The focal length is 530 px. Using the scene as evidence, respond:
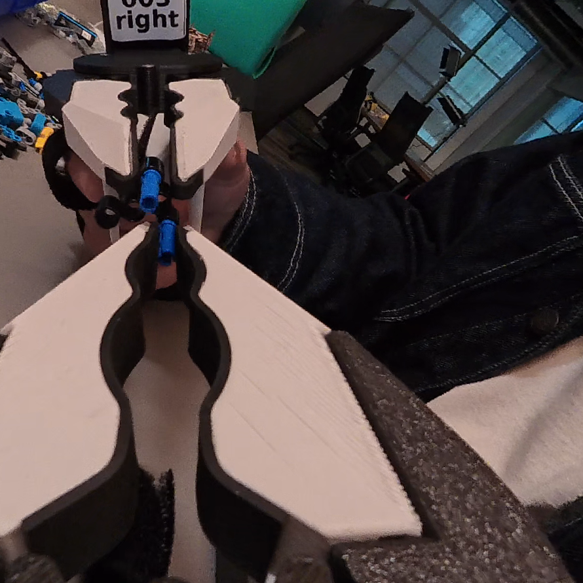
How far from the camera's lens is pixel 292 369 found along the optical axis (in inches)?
3.52

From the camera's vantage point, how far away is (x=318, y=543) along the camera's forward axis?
0.066m

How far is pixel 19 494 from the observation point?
6.1 cm

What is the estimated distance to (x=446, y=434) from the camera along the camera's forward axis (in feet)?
0.274

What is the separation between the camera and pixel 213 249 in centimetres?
11.9

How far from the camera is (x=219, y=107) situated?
0.192 meters

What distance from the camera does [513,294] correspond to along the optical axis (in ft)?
1.208
